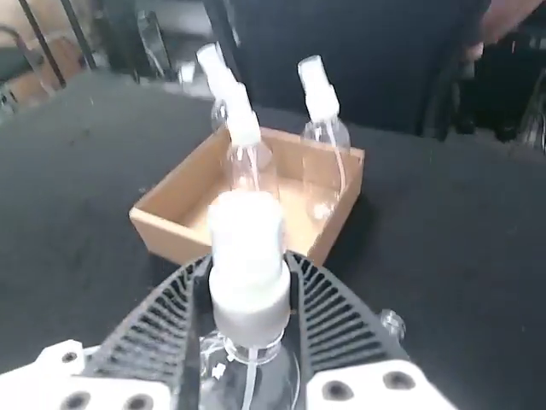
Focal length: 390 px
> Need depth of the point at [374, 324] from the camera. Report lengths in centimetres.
9.3 cm
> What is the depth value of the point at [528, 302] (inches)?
10.7 in
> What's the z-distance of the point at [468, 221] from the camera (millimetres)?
327 mm
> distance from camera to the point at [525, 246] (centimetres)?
30.4 cm
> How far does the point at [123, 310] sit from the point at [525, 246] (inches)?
12.5 in
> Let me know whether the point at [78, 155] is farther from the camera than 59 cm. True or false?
false
